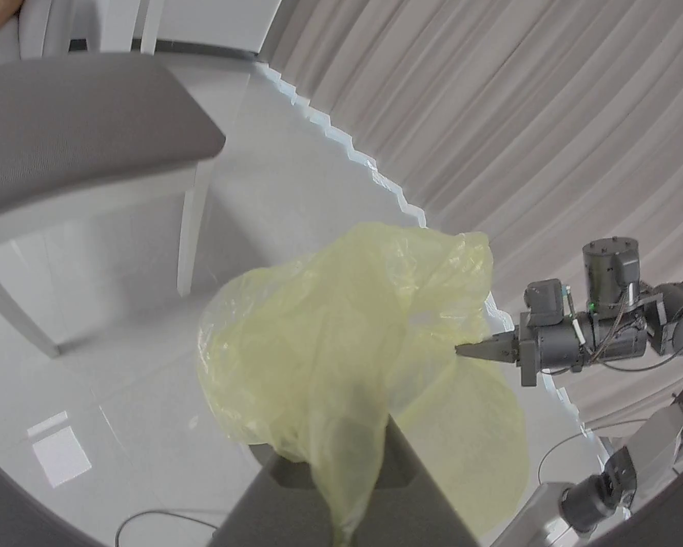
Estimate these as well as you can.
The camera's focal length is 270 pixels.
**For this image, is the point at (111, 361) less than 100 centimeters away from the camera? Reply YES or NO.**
YES.

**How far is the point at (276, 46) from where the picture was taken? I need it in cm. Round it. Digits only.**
149

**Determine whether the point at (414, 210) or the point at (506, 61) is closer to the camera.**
point at (506, 61)

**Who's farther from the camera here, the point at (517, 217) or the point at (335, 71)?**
point at (335, 71)

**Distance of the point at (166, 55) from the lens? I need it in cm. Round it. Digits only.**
112

